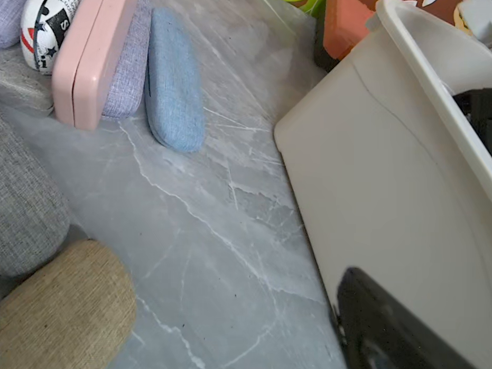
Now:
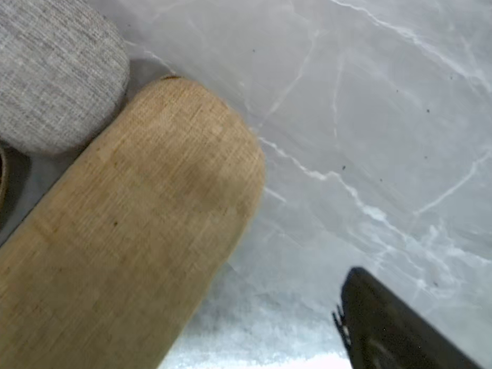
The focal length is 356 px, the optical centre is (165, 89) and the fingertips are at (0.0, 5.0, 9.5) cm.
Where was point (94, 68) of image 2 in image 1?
[51, 223]
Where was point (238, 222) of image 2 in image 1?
[116, 341]
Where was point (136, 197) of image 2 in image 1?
[61, 311]
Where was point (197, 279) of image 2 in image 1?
out of view
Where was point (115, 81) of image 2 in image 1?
[61, 235]
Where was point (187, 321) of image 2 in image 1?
out of view
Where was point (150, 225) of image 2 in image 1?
[66, 331]
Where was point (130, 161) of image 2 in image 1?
[62, 287]
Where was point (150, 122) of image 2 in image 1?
[78, 264]
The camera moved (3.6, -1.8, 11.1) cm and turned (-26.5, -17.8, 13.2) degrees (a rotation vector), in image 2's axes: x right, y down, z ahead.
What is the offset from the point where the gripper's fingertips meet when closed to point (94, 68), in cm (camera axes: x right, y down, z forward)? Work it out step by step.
Match in image 1: (51, 223)
Lens distortion: small
With the camera's turn undone = (51, 223) rotated by (26.5, 17.8, -13.2) degrees = (181, 59)
Disparity in x = 181 - 94 = 87 px
Pixels from centre = 181 - 165 = 16 px
Depth = (focal length * move right - pixels from centre * move ahead) / disparity = (356 * 3.6 - 16 * 11.1) / 87 = (1281.6 - 177.6) / 87 = 1104 / 87 = 12.7 cm
Right of the camera = (x - centre x) * depth / focal length = (94 - 165) * 12.7 / 356 = -2.5 cm
Down from the camera = (y - centre y) * depth / focal length = (68 - 89) * 12.7 / 356 = -0.7 cm
From the fingertips = (right, down, depth) - fingertips = (-2.5, -0.7, 12.7) - (0.0, 5.0, 9.5) = (-2.5, -5.7, 3.2) cm
Would the fingertips close on that exact spot? no
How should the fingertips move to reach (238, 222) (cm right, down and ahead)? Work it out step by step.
Match in image 1: (116, 341)
Lens distortion: small, but non-square pixels can throw off triangulation
Estimated depth: about 12.6 cm
Right of the camera: about 2.6 cm
Down from the camera: about 4.4 cm
From the fingertips = (right, down, depth) - fingertips = (2.6, 4.4, 12.6) - (0.0, 5.0, 9.5) = (2.6, -0.6, 3.1) cm
Would the fingertips close on that exact spot? no
